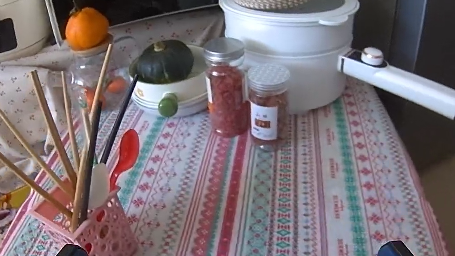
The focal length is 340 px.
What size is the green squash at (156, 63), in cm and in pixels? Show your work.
Actual size ~ 11.5 cm
Endpoints: (129, 68), (193, 57)
Size in pixels = sqrt((193 - 129)**2 + (68 - 57)**2) = 65 px
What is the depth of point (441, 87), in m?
0.422
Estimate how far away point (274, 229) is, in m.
0.391
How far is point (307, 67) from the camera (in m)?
0.497
